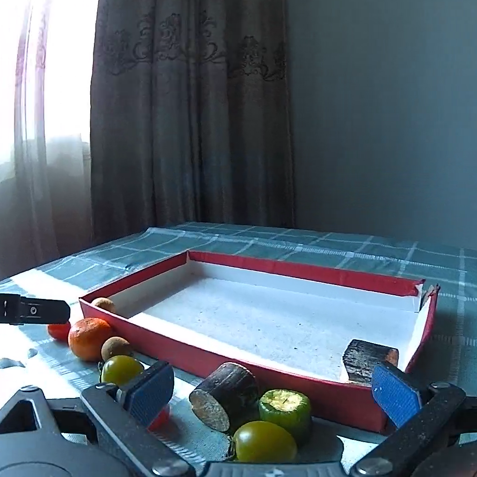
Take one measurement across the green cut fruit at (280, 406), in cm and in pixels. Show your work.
True size ≈ 3.3 cm
Edge pixels: (263, 394), (310, 426)
Apparent size = √((310 − 263)² + (426 − 394)²) = 57 px
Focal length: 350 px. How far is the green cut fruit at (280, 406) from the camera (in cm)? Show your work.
Distance = focal length × true size / apparent size = 350 × 3.3 / 57 = 20.3 cm
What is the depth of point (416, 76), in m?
0.970
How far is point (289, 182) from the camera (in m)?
1.440
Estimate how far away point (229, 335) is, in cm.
31.7
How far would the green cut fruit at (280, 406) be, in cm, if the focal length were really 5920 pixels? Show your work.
Distance = focal length × true size / apparent size = 5920 × 3.3 / 57 = 342.7 cm
